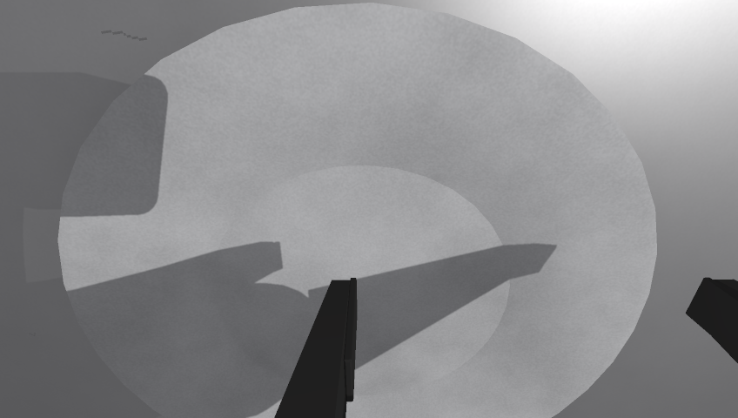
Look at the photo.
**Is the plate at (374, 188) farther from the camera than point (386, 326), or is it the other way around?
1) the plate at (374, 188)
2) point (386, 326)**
2)

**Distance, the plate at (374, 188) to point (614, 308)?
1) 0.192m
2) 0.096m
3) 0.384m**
2)

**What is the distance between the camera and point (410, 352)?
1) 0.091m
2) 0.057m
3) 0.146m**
3)

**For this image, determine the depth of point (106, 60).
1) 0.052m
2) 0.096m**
2)

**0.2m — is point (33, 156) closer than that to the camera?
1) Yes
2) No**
1)

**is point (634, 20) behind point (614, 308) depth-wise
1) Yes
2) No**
2)

